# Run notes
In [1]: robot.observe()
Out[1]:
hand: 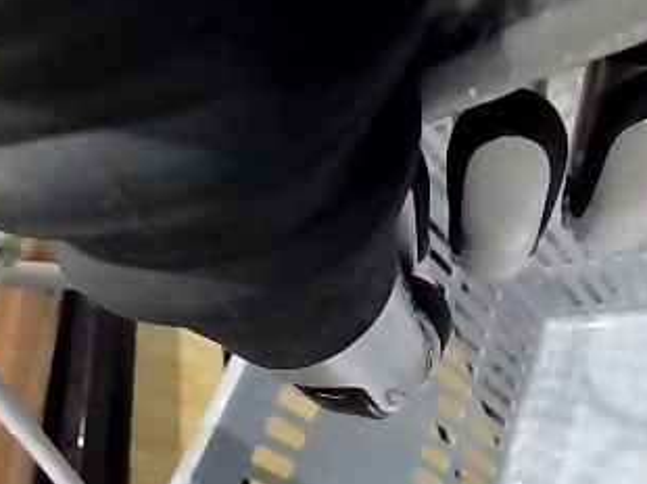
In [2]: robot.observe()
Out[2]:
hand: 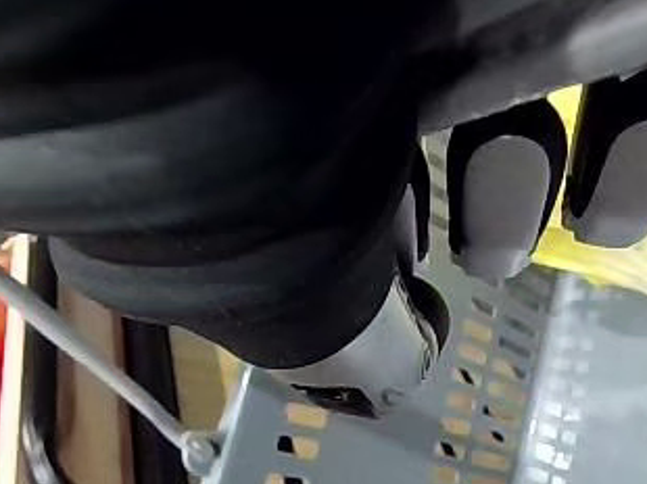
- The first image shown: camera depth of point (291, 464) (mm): 241
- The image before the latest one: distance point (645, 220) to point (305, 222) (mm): 63
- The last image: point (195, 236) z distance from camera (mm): 66
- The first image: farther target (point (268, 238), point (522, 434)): point (522, 434)
